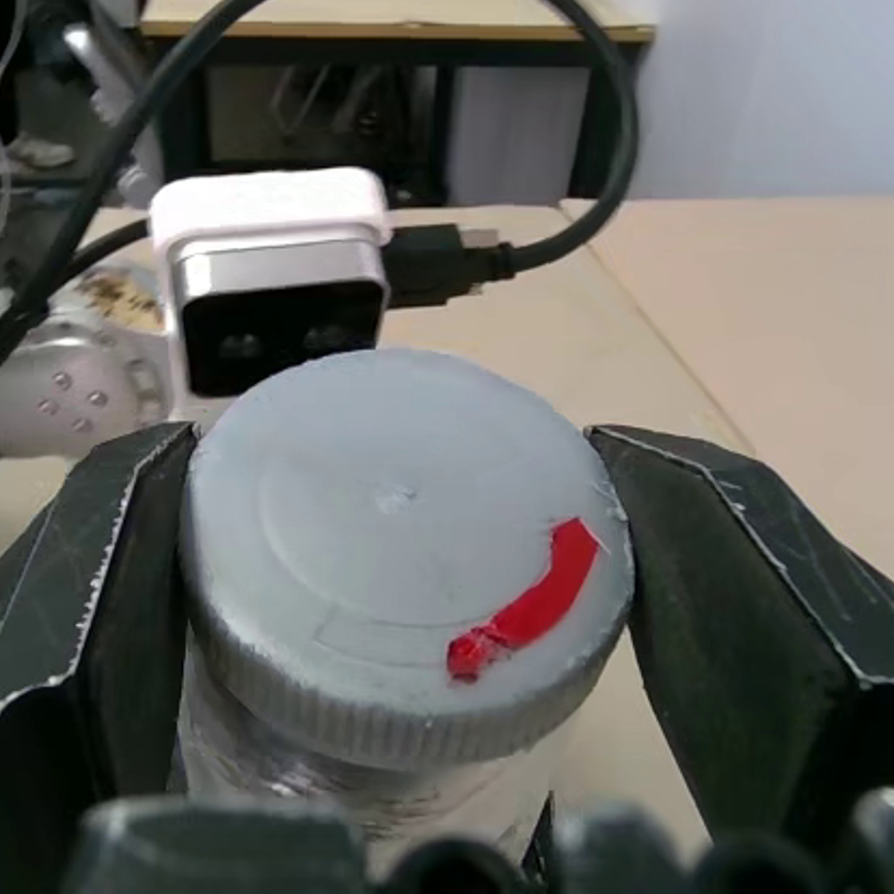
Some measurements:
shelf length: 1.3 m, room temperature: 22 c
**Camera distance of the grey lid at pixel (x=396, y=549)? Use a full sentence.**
From where the picture was taken, the grey lid at pixel (x=396, y=549) is about 8 cm away.

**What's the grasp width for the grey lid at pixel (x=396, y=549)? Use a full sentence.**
The grey lid at pixel (x=396, y=549) measures 4 cm across.

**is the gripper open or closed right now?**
partly open, gripping something

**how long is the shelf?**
the shelf is 1.3 m long.

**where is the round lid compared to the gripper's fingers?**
the lid is between the two black gripper fingers.

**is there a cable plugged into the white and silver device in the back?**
yes, a black one

